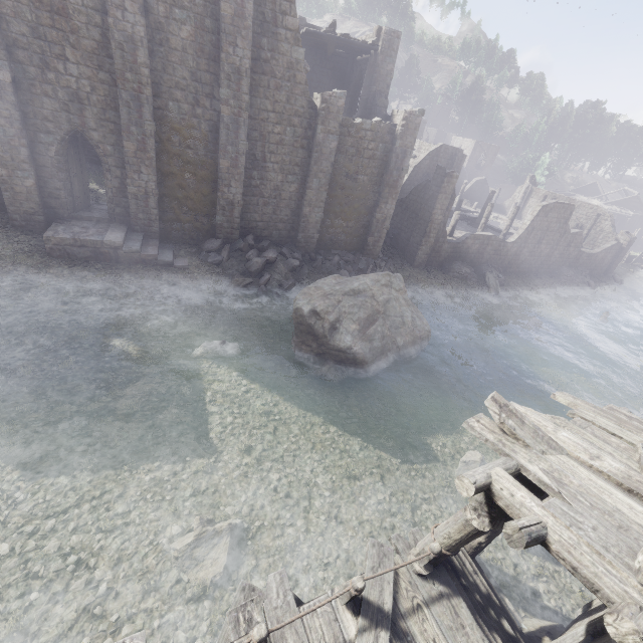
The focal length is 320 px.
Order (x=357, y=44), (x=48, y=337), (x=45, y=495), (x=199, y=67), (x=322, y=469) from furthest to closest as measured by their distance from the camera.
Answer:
(x=357, y=44), (x=199, y=67), (x=48, y=337), (x=322, y=469), (x=45, y=495)

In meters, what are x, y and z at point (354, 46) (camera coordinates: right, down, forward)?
(2.13, -17.92, 20.97)

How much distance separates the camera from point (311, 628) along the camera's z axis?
193 inches

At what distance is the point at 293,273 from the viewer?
19625 millimetres

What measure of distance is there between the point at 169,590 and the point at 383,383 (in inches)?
406

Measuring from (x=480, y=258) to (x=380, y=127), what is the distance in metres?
15.7

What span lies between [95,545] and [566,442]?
32.4 ft

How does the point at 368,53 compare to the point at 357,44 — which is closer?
the point at 357,44

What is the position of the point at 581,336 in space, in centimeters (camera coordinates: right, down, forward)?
(2007, 113, 2484)

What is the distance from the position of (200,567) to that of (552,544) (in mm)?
7031

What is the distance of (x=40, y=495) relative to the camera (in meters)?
7.82

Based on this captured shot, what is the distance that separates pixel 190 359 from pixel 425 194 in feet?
67.3

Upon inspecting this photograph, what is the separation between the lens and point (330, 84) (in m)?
24.8

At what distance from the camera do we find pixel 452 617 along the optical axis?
5.36 meters

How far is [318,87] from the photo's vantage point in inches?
973

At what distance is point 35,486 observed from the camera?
7934 mm

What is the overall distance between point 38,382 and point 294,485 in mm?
8824

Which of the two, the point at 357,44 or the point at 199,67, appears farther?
the point at 357,44

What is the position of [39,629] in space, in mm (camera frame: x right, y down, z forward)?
(-5235, 5721, 5973)

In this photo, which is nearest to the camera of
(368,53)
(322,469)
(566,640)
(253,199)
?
(566,640)

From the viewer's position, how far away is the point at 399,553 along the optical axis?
20.0ft

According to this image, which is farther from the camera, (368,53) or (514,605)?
(368,53)

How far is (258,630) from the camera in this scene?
13.8 feet
